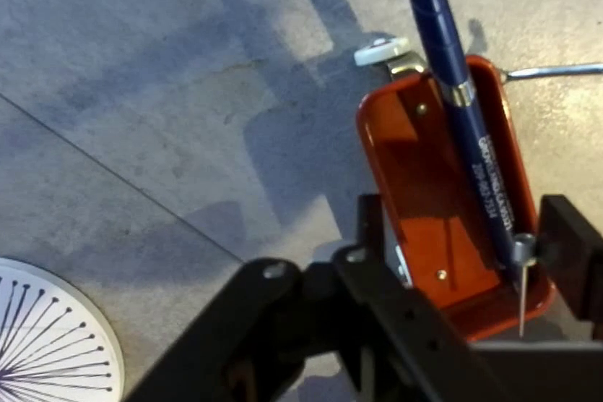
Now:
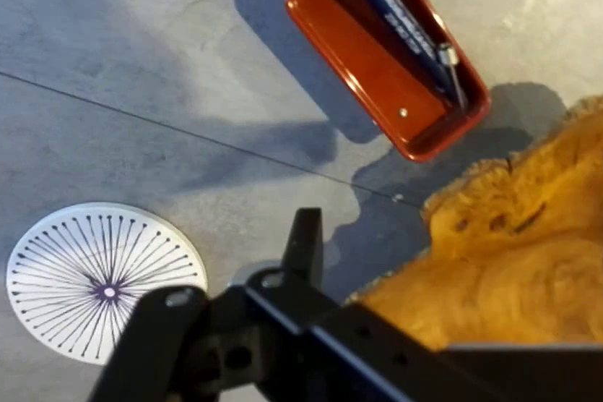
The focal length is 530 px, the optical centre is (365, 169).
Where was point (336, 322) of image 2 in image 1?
on the gripper
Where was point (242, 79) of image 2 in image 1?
[260, 169]
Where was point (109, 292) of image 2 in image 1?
out of view
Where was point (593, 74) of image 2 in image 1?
out of view
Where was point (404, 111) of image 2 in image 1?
[443, 273]
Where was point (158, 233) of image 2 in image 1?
[82, 324]
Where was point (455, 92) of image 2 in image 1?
[514, 272]
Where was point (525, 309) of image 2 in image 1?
out of view
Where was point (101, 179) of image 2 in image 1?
[35, 234]
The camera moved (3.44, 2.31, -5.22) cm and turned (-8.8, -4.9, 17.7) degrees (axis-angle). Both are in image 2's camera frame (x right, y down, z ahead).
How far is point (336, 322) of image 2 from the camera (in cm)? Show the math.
Same point in image 1: it moves with the camera, so can't triangulate
Estimated depth ≈ 9.3 cm
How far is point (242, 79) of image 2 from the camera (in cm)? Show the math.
Same point in image 1: (260, 169)
Lens distortion: small
Corrected for the turn = (260, 169) rotated by (8.8, 4.9, -17.7) degrees = (298, 114)
Shift in x = 298 - 242 = 56 px
Pixels from centre = 298 - 365 = -67 px
Depth = (focal length × move right - pixels from centre × move ahead) / shift = (530 × 3.44 - (-67) × (-5.22)) / 56 = (1823.2 - 349.74) / 56 = 1473.46 / 56 = 26.3 cm
